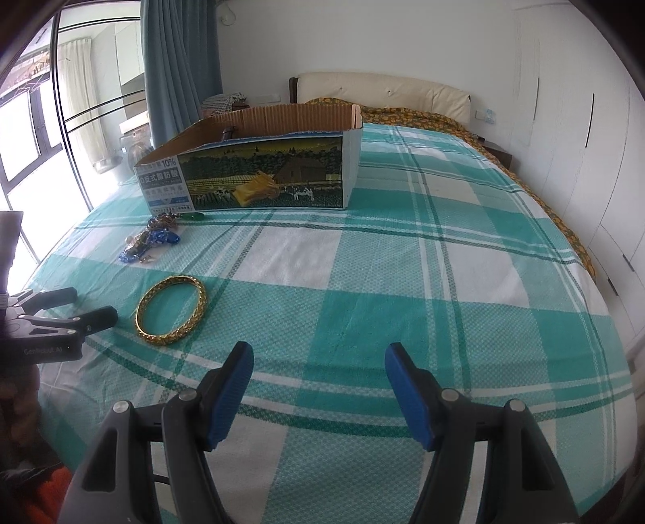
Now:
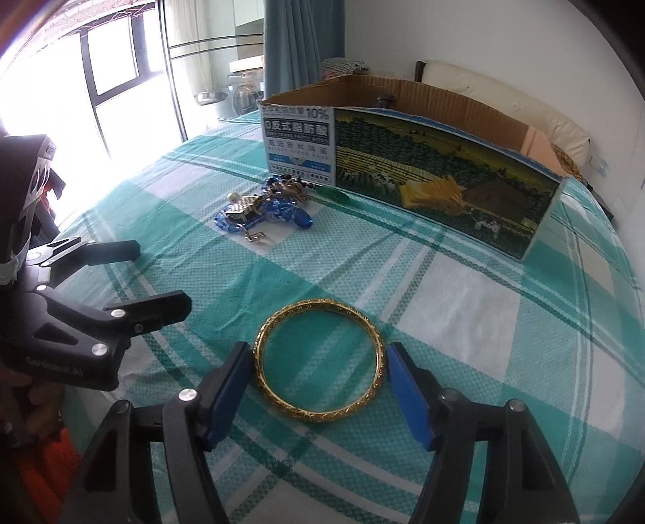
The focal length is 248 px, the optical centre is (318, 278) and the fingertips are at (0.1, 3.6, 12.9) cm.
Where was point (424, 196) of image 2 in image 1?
[251, 193]
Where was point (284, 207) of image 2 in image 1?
[159, 234]
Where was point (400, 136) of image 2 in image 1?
[219, 158]
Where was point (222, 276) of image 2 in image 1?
[127, 288]
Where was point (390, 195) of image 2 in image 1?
[229, 202]
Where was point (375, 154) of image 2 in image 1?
[210, 177]
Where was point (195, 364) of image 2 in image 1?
[117, 341]
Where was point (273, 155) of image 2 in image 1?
[151, 202]
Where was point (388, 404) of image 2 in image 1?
[213, 321]
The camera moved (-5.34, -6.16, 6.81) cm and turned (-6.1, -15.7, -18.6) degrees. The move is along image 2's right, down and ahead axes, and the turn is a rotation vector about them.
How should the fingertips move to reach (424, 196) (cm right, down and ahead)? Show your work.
Same point in image 1: (251, 193)
Lens distortion: too large to triangulate
Depth: about 17.9 cm
Right of the camera: about 8.6 cm
Down from the camera: about -6.6 cm
Offset = (right, down, depth) - fingertips = (8.6, -6.6, 17.9) - (0.1, 3.6, 12.9) = (8.5, -10.2, 5.0) cm
Would the fingertips close on that exact spot? no
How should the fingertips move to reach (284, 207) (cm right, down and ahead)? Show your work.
Same point in image 1: (159, 234)
Lens distortion: too large to triangulate
Depth: about 19.2 cm
Right of the camera: about -2.7 cm
Down from the camera: about -5.7 cm
Offset = (right, down, depth) - fingertips = (-2.7, -5.7, 19.2) - (0.1, 3.6, 12.9) = (-2.8, -9.3, 6.3) cm
Would the fingertips close on that exact spot? no
